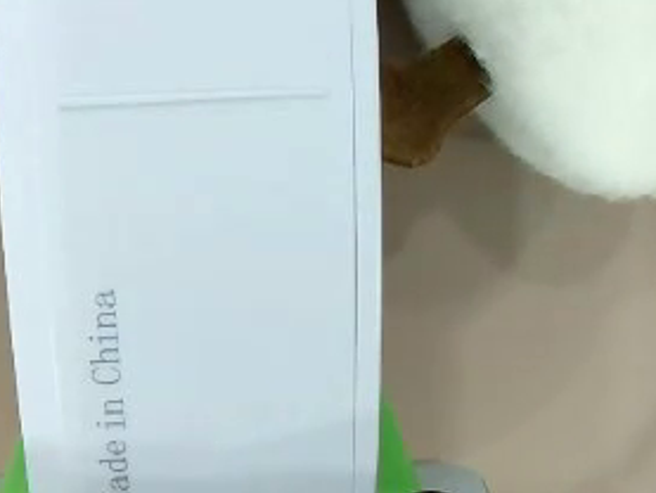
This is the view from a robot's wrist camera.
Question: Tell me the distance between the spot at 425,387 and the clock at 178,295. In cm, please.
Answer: approximately 9.9 cm

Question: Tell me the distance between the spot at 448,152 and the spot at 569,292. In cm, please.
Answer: approximately 4.4 cm

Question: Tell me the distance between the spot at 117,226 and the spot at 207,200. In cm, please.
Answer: approximately 1.1 cm

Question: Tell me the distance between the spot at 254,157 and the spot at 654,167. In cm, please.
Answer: approximately 8.4 cm

